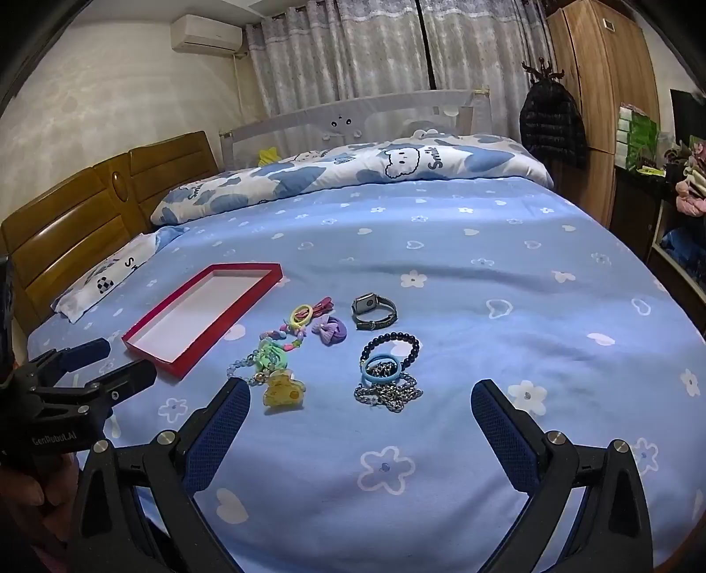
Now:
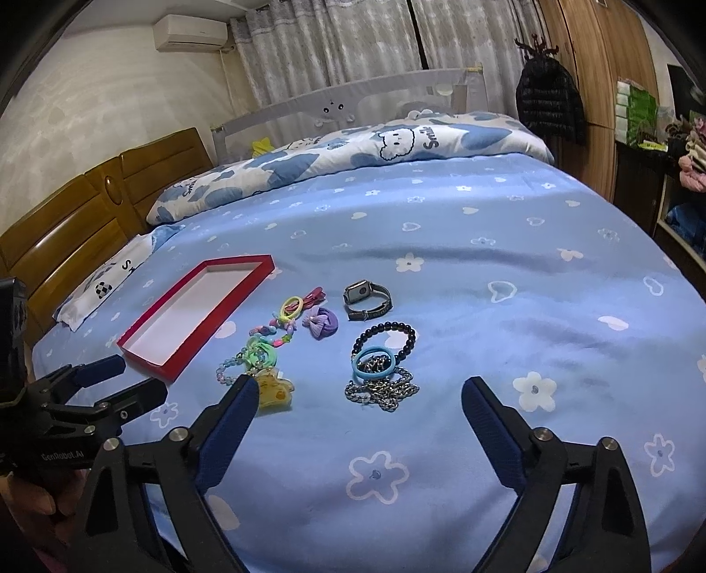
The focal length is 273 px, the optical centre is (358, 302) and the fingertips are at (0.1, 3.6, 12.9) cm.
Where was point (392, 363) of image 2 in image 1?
[398, 369]
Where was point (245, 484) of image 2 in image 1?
[258, 477]
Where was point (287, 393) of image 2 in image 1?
[300, 393]
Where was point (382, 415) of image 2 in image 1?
[389, 416]
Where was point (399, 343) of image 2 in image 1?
[404, 351]
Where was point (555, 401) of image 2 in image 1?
[545, 406]
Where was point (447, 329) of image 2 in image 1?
[448, 340]
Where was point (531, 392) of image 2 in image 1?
[524, 398]
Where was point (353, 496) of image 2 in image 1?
[364, 487]
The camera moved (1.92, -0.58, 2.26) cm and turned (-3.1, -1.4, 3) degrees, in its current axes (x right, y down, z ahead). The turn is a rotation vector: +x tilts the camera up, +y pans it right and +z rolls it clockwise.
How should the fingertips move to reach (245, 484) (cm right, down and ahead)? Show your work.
In image 1: (258, 477)
Lens distortion: too large to triangulate
Depth ≈ 17.3 cm
Right of the camera ≈ -9.2 cm
Down from the camera ≈ 15.0 cm
From the fingertips = (right, down, depth) - fingertips = (-9.2, 15.0, 17.3) - (0.1, 3.6, 12.9) = (-9.3, 11.4, 4.4) cm
Between the fingers? no
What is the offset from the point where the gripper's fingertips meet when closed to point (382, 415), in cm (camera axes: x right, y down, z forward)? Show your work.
In image 1: (389, 416)
Lens distortion: too large to triangulate
Depth ≈ 21.1 cm
Right of the camera ≈ 2.0 cm
Down from the camera ≈ 9.4 cm
From the fingertips = (right, down, depth) - fingertips = (2.0, 9.4, 21.1) - (0.1, 3.6, 12.9) = (1.9, 5.8, 8.2) cm
Between the fingers? no
